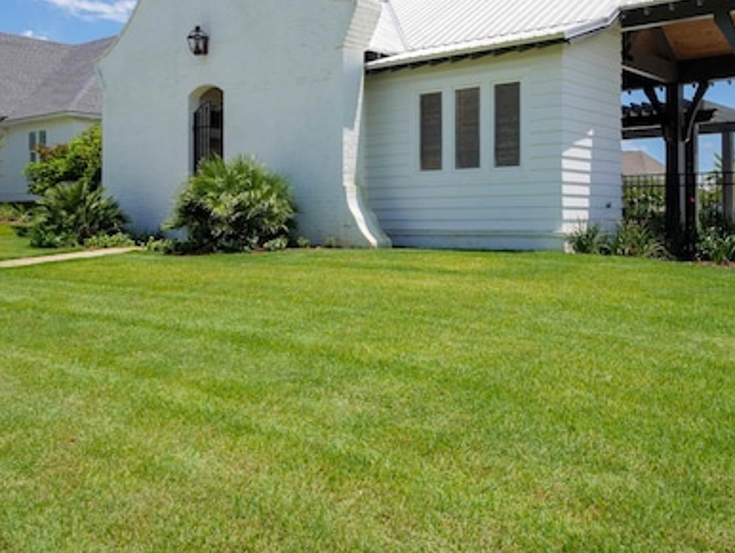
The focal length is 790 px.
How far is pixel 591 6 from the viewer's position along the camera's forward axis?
1295 centimetres

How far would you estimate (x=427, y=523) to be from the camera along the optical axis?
10.2ft

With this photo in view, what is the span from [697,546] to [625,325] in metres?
3.69

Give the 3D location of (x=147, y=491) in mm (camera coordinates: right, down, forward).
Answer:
(-921, 895, 3467)

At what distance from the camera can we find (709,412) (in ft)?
14.0

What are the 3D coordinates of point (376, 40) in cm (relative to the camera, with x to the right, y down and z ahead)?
(16, -438, 1438)

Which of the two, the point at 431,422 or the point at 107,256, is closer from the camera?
the point at 431,422

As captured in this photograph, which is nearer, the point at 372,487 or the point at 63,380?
the point at 372,487

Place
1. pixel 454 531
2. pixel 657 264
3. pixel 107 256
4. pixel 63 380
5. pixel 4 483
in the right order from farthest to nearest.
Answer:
pixel 107 256 → pixel 657 264 → pixel 63 380 → pixel 4 483 → pixel 454 531

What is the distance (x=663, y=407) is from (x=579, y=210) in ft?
28.2

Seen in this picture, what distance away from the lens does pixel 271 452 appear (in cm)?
383

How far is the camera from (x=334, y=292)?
8.16 meters

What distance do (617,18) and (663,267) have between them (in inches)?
193

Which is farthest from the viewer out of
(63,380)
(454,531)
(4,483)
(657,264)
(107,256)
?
(107,256)

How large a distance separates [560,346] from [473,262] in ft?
16.0

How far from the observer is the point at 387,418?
4.25 metres

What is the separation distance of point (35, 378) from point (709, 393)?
4159 millimetres

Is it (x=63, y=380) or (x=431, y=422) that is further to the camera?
(x=63, y=380)

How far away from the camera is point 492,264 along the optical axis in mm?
10268

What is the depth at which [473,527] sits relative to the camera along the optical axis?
10.1 ft

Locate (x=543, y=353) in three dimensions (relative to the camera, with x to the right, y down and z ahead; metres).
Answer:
(1.23, 0.53, 5.48)

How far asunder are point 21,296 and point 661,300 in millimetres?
6510

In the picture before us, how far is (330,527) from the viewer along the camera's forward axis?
3.09 meters
